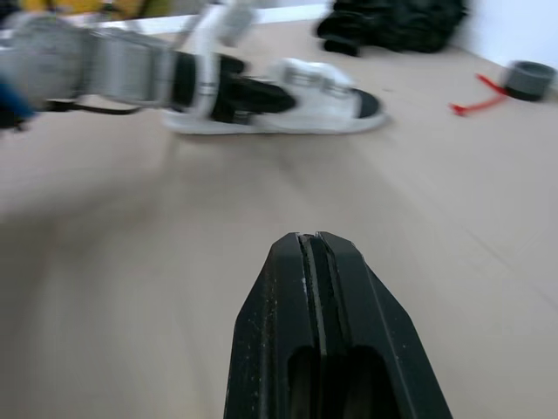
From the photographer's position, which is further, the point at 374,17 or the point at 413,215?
the point at 374,17

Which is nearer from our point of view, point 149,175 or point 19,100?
point 19,100

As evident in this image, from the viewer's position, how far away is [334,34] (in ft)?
2.05

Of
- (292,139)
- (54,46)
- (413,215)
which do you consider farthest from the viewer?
(292,139)

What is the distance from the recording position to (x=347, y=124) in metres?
0.41

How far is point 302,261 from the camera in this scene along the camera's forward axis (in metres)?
0.07

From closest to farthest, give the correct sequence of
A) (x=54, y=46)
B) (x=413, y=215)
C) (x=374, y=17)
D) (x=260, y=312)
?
1. (x=260, y=312)
2. (x=54, y=46)
3. (x=413, y=215)
4. (x=374, y=17)

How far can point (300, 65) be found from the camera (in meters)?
0.36

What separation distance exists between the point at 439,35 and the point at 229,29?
516mm

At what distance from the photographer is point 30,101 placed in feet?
0.84

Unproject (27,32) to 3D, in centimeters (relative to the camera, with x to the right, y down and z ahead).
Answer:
(-17.8, -12.5, 24.0)

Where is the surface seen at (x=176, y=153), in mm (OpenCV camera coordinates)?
(-108, -59, 358)

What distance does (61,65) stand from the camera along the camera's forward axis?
255 mm

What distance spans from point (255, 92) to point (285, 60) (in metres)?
0.06

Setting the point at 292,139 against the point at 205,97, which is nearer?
the point at 205,97

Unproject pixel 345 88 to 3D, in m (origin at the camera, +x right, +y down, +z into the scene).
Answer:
(0.077, -0.140, 0.394)

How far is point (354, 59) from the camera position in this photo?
23.63 inches

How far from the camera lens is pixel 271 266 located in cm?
7.2

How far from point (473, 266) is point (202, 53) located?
291 millimetres

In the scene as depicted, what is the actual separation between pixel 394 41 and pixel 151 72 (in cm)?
52.5

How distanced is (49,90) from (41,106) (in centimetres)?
1.6

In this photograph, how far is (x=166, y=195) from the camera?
31.2 centimetres

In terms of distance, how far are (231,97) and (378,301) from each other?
0.966 feet
